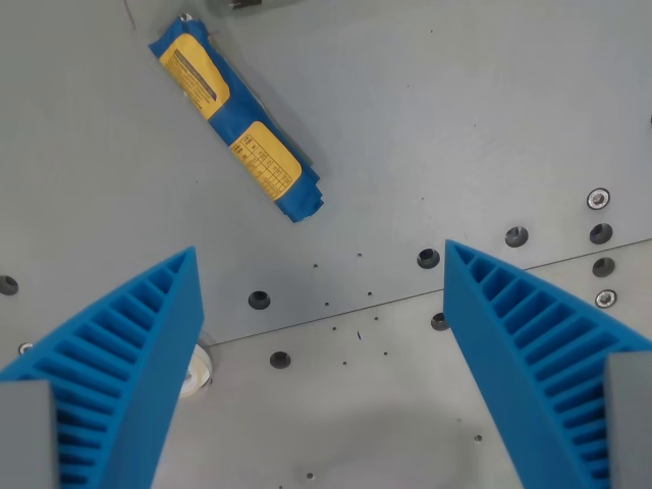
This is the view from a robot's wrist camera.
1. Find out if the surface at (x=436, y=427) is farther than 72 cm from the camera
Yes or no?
no
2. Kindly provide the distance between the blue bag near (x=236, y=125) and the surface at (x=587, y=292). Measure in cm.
Straight line: 31.4 cm.
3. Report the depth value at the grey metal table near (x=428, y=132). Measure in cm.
Its depth is about 44.6 cm.
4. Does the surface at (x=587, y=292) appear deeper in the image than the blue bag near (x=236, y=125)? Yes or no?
yes
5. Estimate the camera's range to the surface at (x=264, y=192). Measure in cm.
It's 46.0 cm away.
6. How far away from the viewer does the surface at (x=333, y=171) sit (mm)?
It's roughly 456 mm from the lens.
